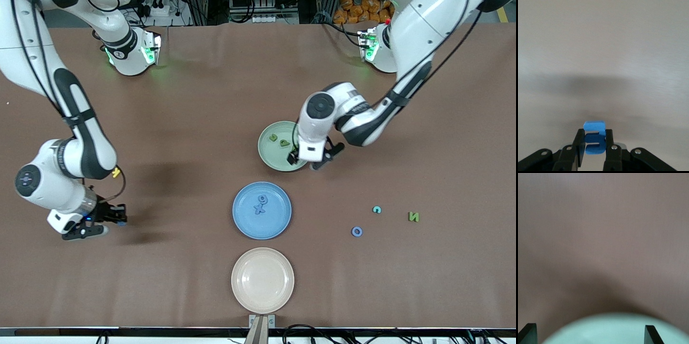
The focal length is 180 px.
Question: By how much should the gripper move forward to bring its tips level with the plate located at 629,337? Tell me briefly.
Answer: 0.017 meters in the pointing direction.

Question: Sideways distance, fingertips to the plate located at 629,337? Tell me briefly.
Answer: Best guess: 0.037 meters to the right.

Question: State the up/down offset of the plate located at 629,337 from the gripper's pointing line in the gripper's own frame. Answer in a sentence.
Answer: You need 0.012 meters down.

